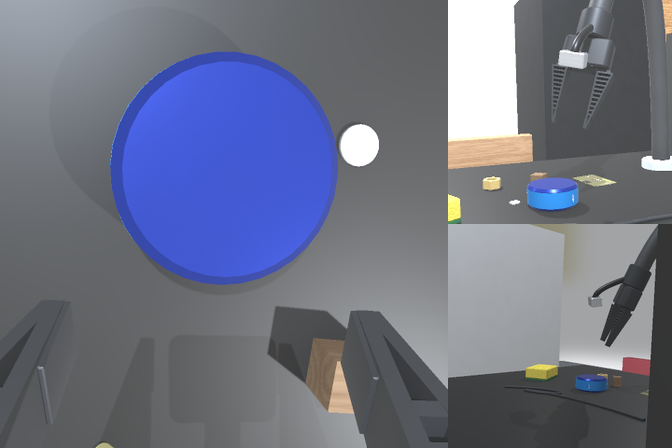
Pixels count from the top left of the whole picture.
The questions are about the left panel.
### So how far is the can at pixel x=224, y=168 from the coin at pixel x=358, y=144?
75 millimetres.

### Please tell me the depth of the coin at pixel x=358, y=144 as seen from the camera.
235 millimetres.

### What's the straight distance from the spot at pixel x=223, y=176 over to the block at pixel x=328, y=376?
99 millimetres.

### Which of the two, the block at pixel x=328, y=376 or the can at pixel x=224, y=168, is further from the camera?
The block.

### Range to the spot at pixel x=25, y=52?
205 millimetres.

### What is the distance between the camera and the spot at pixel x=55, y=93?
209 millimetres.

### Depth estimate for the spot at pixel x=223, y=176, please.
191 millimetres.

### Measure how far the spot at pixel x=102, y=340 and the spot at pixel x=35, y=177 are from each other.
73 millimetres.

